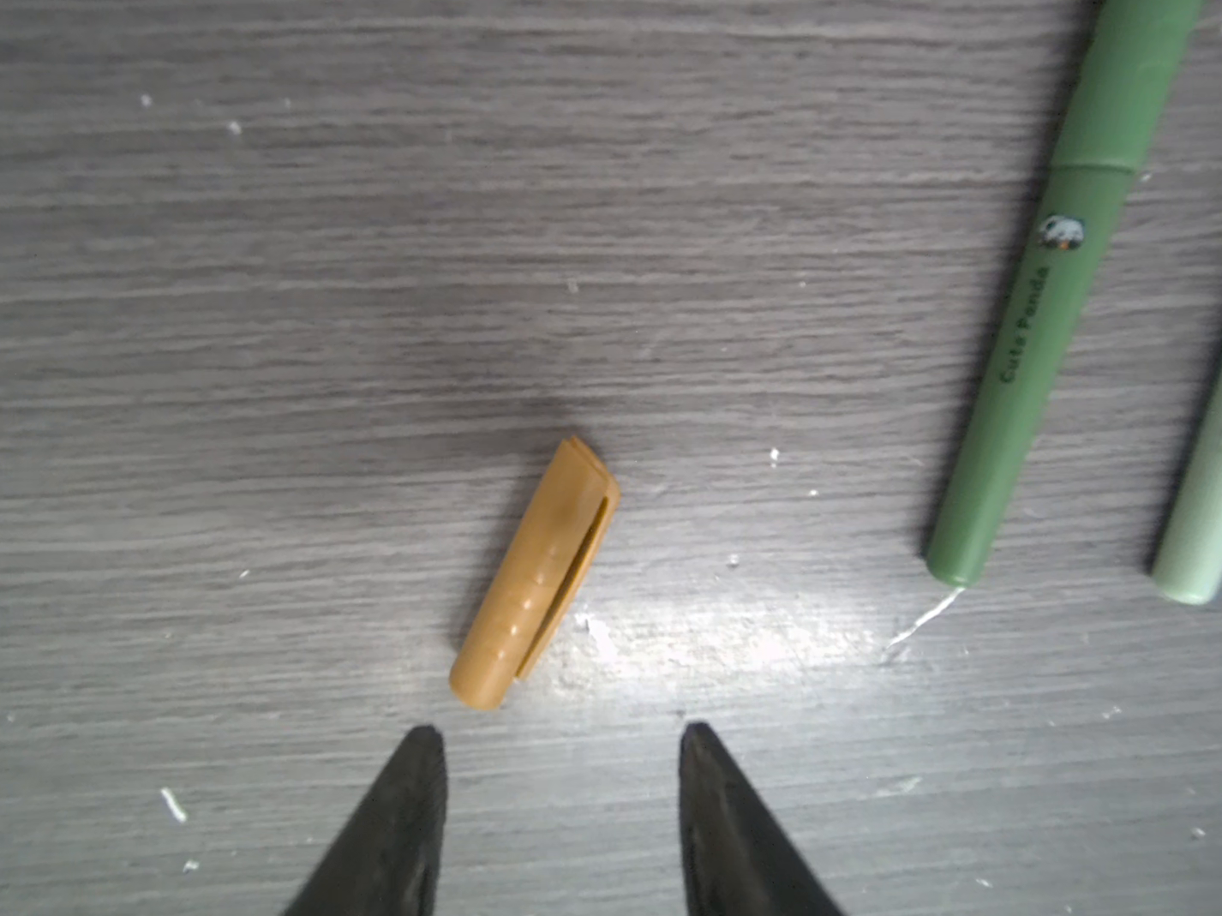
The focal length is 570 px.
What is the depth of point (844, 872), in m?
0.157
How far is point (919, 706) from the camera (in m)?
0.144
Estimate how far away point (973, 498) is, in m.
0.122
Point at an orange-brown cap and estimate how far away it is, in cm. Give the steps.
Location: (542, 569)
Endpoints: (476, 707), (597, 457)
Span in the image = √((597 − 476)² + (707 − 457)²) = 278 px
True span ≈ 5.7 cm
Distance = focal length × true span / span in the image = 570 × 5.7 / 278 = 11.7 cm
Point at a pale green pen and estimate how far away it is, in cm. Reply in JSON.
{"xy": [1216, 493], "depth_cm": 12.4}
